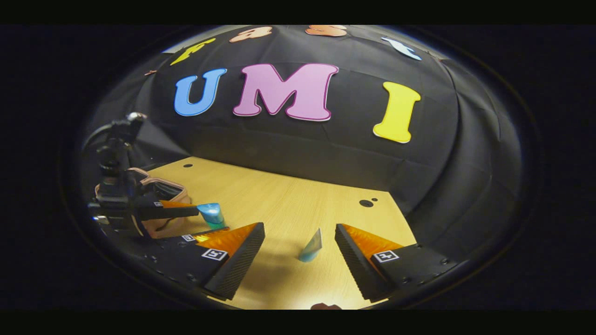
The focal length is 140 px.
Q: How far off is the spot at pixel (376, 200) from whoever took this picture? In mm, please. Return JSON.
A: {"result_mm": 516}
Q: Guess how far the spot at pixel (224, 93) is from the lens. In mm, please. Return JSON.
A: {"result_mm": 417}
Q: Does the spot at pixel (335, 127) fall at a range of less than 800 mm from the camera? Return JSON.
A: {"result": true}
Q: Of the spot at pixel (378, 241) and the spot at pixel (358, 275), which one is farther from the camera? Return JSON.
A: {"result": "spot at pixel (378, 241)"}
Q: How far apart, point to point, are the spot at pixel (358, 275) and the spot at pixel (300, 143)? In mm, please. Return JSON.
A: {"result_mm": 512}
